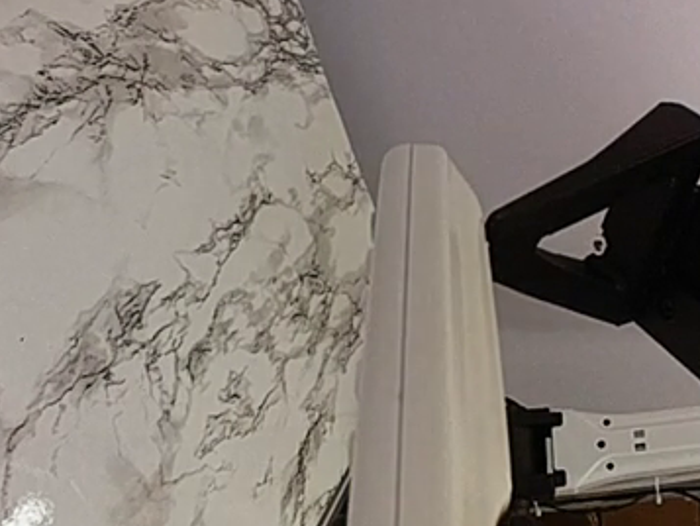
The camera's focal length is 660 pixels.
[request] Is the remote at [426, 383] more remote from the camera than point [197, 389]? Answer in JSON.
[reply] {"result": false}
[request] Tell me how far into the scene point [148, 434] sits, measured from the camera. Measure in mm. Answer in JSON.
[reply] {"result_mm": 340}
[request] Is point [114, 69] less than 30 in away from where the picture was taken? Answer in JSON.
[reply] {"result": true}
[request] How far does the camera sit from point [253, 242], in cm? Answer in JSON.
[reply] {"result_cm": 45.7}
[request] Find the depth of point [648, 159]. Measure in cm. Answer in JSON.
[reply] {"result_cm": 15.1}
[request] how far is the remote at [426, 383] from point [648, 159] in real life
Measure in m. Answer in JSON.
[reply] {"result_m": 0.098}
